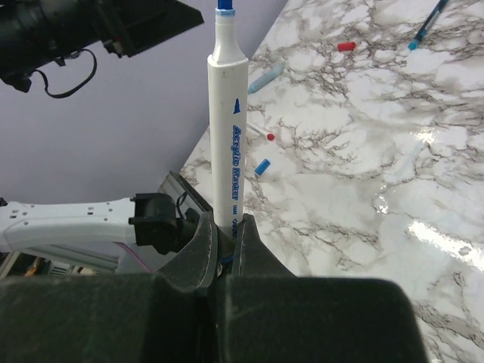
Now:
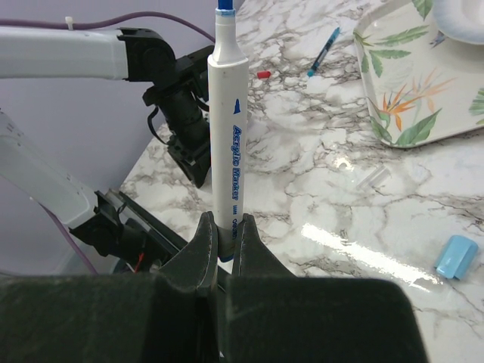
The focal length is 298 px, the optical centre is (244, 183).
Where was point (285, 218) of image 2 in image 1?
[372, 241]
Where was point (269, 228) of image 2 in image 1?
[350, 250]
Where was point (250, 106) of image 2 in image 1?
[328, 88]
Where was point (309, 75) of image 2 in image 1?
[411, 47]
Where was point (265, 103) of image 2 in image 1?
[347, 84]
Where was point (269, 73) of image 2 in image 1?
[353, 45]
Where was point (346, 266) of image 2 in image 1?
[462, 326]
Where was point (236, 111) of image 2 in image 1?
moved
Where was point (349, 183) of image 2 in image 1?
[469, 207]
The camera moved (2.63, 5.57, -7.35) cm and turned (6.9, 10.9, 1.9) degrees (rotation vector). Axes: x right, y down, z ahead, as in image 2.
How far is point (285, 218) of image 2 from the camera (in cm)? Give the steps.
In image 1: (372, 241)
Lens distortion: small
Corrected for the turn = (372, 241) rotated by (-6.9, -10.9, -1.9) degrees = (314, 271)
Disparity in y = 271 - 218 = 53 px
Pixels from centre = 271 - 183 = 88 px
Depth = (focal length * move down - pixels from centre * move ahead) / disparity = (298 * 5.57 - 88 * (-7.35)) / 53 = (1659.86 - (-646.8)) / 53 = 2306.66 / 53 = 43.5 cm
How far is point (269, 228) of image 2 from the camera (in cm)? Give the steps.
In image 1: (350, 250)
Lens distortion: small
Corrected for the turn = (350, 250) rotated by (-6.9, -10.9, -1.9) degrees = (295, 282)
Disparity in y = 282 - 228 = 54 px
Pixels from centre = 282 - 183 = 99 px
Depth = (focal length * move down - pixels from centre * move ahead) / disparity = (298 * 5.57 - 99 * (-7.35)) / 54 = (1659.86 - (-727.65)) / 54 = 2387.51 / 54 = 44.2 cm
